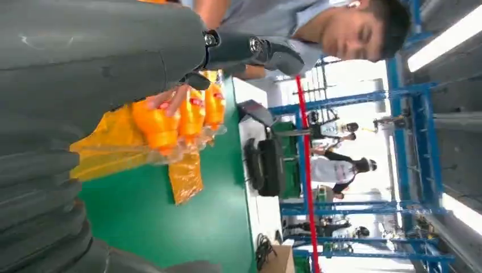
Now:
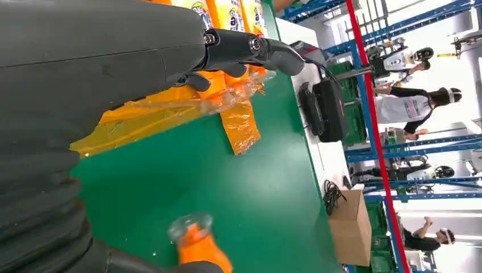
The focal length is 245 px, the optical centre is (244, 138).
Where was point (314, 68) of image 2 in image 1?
[261, 127]
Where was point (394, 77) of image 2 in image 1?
[328, 140]
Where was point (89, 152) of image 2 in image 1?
hidden
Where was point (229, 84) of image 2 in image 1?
[182, 135]
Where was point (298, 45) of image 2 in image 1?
[251, 103]
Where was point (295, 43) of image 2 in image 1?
[248, 101]
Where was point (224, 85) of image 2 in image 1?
[177, 136]
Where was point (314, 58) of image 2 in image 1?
[262, 118]
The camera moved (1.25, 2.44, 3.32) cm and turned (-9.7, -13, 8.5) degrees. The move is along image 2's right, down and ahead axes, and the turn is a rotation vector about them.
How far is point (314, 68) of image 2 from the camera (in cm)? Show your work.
Match in image 1: (261, 127)
Lens distortion: small
Corrected for the turn = (261, 127) rotated by (9.7, 13, -8.5) degrees = (315, 76)
Shift in y = 76 − 68 = 8 px, too small to triangulate
Estimated depth ≈ 102.7 cm
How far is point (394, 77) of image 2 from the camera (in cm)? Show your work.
Match in image 1: (328, 140)
Lens distortion: small
Corrected for the turn = (328, 140) rotated by (9.7, 13, -8.5) degrees = (395, 77)
Shift in x = 395 − 394 = 1 px, too small to triangulate
Estimated depth ≈ 276.0 cm
